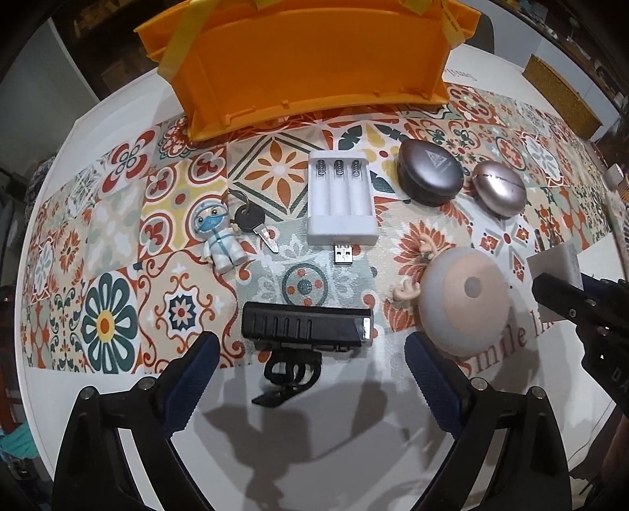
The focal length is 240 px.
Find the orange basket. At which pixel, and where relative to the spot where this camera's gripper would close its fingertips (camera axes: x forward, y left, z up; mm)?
[314,59], offset (17, -3, 210)

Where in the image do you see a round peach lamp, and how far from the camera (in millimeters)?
(464, 302), 119 millimeters

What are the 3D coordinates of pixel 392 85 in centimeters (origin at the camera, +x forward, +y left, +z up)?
(18.7, -8.3, 18.8)

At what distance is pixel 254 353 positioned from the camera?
5.77 inches

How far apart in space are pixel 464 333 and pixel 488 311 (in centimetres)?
2.1

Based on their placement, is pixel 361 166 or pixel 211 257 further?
pixel 361 166

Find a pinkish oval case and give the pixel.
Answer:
[499, 188]

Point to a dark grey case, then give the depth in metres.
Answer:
(430,173), 0.152 metres

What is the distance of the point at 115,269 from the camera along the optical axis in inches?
6.64

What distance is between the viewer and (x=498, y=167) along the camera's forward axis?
153 millimetres

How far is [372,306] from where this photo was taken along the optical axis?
153mm

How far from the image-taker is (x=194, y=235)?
0.568 ft

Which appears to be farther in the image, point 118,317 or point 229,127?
point 229,127

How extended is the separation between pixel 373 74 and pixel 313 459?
1.055 ft

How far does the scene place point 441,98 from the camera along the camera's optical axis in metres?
0.20

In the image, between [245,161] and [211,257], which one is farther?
[245,161]

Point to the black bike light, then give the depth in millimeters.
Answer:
[304,328], 122 millimeters

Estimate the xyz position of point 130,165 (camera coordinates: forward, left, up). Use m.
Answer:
(0.208, 0.215, 0.121)

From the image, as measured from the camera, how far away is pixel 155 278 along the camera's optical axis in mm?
164

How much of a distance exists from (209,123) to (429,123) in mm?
227

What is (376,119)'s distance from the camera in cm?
20.6

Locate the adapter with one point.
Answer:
(556, 261)
